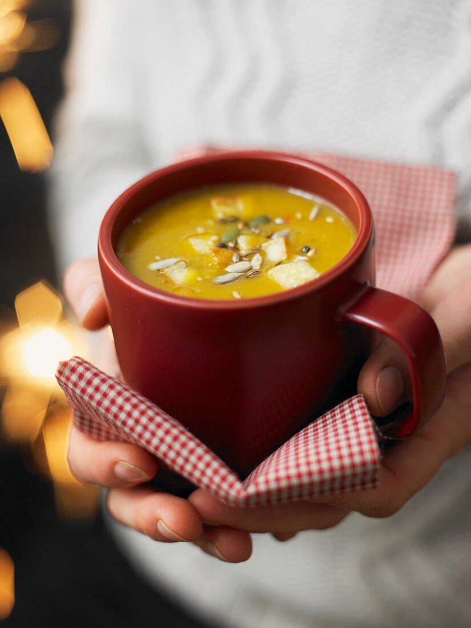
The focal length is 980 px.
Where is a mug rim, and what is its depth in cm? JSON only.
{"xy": [250, 301], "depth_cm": 30.8}
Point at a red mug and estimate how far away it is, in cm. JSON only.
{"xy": [267, 334], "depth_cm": 31.3}
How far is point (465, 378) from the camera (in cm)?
41.7
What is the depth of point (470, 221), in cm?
46.3
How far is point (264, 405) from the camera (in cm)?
33.0
